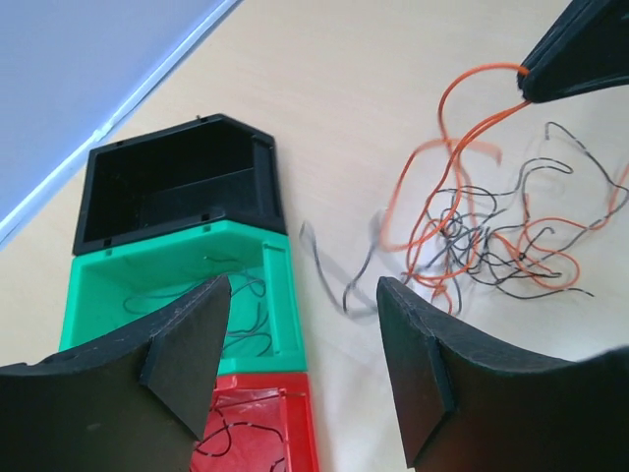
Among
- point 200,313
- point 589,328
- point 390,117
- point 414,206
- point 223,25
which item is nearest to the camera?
point 200,313

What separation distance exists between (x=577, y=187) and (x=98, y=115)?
568mm

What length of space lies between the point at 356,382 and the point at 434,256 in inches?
5.11

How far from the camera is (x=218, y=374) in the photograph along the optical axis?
25.9 centimetres

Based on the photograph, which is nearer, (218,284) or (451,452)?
(451,452)

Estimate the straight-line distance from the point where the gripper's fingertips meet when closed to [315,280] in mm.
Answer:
210

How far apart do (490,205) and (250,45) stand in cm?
38.5

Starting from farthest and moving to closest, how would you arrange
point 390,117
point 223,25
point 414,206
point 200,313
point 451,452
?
point 223,25 > point 390,117 > point 414,206 > point 200,313 > point 451,452

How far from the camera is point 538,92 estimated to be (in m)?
0.152

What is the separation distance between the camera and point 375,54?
472mm

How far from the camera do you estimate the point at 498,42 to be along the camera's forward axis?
1.450ft

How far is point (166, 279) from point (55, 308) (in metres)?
0.139

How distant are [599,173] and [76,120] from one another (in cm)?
59.4

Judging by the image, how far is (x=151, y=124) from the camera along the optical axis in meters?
0.493

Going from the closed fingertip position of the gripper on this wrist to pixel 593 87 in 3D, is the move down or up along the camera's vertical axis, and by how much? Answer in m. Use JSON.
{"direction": "up", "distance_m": 0.076}

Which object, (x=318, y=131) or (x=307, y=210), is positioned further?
(x=318, y=131)

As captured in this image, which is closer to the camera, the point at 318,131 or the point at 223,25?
the point at 318,131

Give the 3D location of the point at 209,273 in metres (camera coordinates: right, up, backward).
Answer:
(-0.104, -0.031, -0.370)

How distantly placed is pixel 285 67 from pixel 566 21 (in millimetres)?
401

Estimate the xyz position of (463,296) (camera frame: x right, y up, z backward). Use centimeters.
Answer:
(12.4, -4.7, -32.6)

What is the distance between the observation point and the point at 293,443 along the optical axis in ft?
0.871

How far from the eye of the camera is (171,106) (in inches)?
19.71

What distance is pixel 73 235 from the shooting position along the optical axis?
437 millimetres

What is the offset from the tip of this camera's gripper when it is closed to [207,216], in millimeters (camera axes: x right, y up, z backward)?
(-85, 37, -169)

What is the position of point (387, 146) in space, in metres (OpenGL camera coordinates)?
(0.075, 0.102, -0.409)

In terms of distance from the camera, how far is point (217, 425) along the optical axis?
1.035 ft

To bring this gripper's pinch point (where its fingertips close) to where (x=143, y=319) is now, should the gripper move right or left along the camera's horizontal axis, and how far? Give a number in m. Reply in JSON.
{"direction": "left", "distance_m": 0.040}
